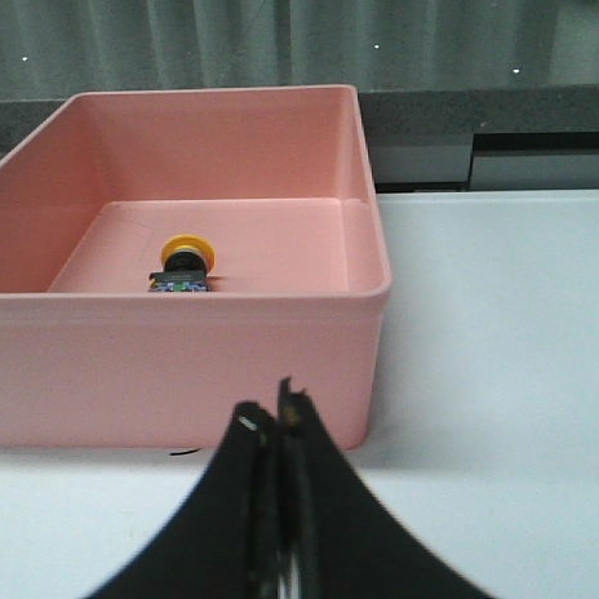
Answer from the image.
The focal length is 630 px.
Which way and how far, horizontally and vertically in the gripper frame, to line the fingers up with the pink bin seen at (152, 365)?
Left by 5.5cm, down by 7.3cm
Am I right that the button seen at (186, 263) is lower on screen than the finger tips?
No
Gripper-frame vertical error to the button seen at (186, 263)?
Down by 7.3cm
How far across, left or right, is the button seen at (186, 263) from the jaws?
Left by 5.7cm
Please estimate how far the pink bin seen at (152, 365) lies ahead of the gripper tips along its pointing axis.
16.4cm
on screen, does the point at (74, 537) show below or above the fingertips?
Below
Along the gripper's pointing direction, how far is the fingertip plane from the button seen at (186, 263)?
30.6cm
